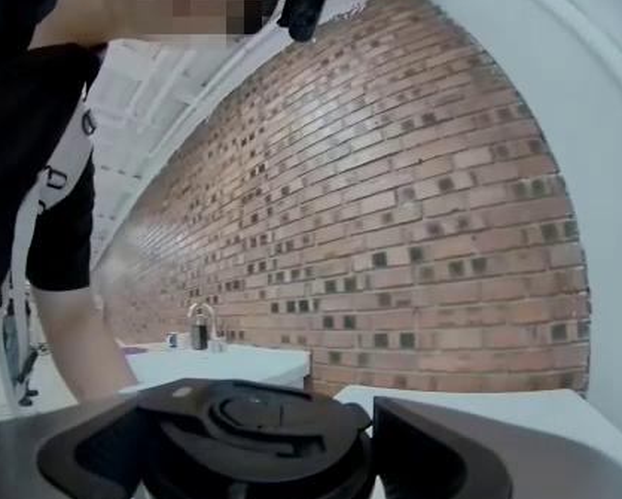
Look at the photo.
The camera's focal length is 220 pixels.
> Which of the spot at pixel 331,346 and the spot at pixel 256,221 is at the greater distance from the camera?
The spot at pixel 256,221.
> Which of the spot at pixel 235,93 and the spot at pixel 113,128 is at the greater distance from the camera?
The spot at pixel 113,128.
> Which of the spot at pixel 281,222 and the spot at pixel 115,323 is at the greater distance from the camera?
The spot at pixel 115,323.
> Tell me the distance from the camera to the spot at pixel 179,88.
About 1.49 m.
